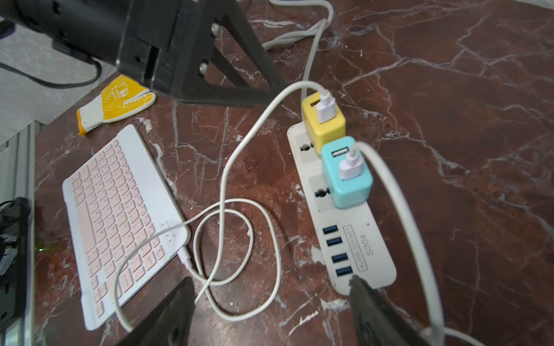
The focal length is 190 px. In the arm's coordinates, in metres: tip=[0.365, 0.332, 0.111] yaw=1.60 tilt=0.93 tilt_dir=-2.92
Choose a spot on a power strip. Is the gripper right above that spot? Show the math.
Power strip: at (355, 250)
Going straight down, the gripper lands at: (299, 279)
Error right in the picture ≈ 0.050 m
Error up in the picture ≈ 0.021 m
Picture right, in the arm's axes = (cos(yaw), sin(yaw)) = (cos(1.60), sin(1.60)) = (-0.029, 1.000)
Picture up, in the arm's axes = (-sin(yaw), cos(yaw)) = (-1.000, -0.029)
Move = error right × picture right + error up × picture up = 0.050 × (-0.029, 1.000) + 0.021 × (-1.000, -0.029) = (-0.022, 0.049) m
New position = tip + move = (0.365, 0.332) + (-0.022, 0.049) = (0.343, 0.381) m
Distance to move = √((-0.022)² + 0.049²) = 0.054 m
Lined up (within 0.02 m)? 0.054 ≥ 0.02, so no
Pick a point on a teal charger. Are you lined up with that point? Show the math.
Teal charger: at (349, 191)
Going straight down, the gripper lands at: (299, 279)
Error right in the picture ≈ 0.047 m
Error up in the picture ≈ 0.053 m
Picture right, in the arm's axes = (cos(yaw), sin(yaw)) = (cos(1.60), sin(1.60)) = (-0.029, 1.000)
Picture up, in the arm's axes = (-sin(yaw), cos(yaw)) = (-1.000, -0.029)
Move = error right × picture right + error up × picture up = 0.047 × (-0.029, 1.000) + 0.053 × (-1.000, -0.029) = (-0.054, 0.045) m
New position = tip + move = (0.365, 0.332) + (-0.054, 0.045) = (0.311, 0.377) m
Distance to move = √((-0.054)² + 0.045²) = 0.070 m
Lined up (within 0.02 m)? 0.070 ≥ 0.02, so no
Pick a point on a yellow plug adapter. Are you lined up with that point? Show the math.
Yellow plug adapter: at (327, 131)
Going straight down, the gripper lands at: (299, 279)
Error right in the picture ≈ 0.038 m
Error up in the picture ≈ 0.100 m
Picture right, in the arm's axes = (cos(yaw), sin(yaw)) = (cos(1.60), sin(1.60)) = (-0.029, 1.000)
Picture up, in the arm's axes = (-sin(yaw), cos(yaw)) = (-1.000, -0.029)
Move = error right × picture right + error up × picture up = 0.038 × (-0.029, 1.000) + 0.100 × (-1.000, -0.029) = (-0.101, 0.035) m
New position = tip + move = (0.365, 0.332) + (-0.101, 0.035) = (0.264, 0.367) m
Distance to move = √((-0.101)² + 0.035²) = 0.107 m
Lined up (within 0.02 m)? 0.107 ≥ 0.02, so no
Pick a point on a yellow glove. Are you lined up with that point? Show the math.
Yellow glove: at (124, 97)
Going straight down, the gripper lands at: (299, 279)
Error right in the picture ≈ -0.319 m
Error up in the picture ≈ 0.288 m
Picture right, in the arm's axes = (cos(yaw), sin(yaw)) = (cos(1.60), sin(1.60)) = (-0.029, 1.000)
Picture up, in the arm's axes = (-sin(yaw), cos(yaw)) = (-1.000, -0.029)
Move = error right × picture right + error up × picture up = -0.319 × (-0.029, 1.000) + 0.288 × (-1.000, -0.029) = (-0.279, -0.327) m
New position = tip + move = (0.365, 0.332) + (-0.279, -0.327) = (0.086, 0.005) m
Distance to move = √((-0.279)² + (-0.327)²) = 0.430 m
Lined up (within 0.02 m)? 0.430 ≥ 0.02, so no
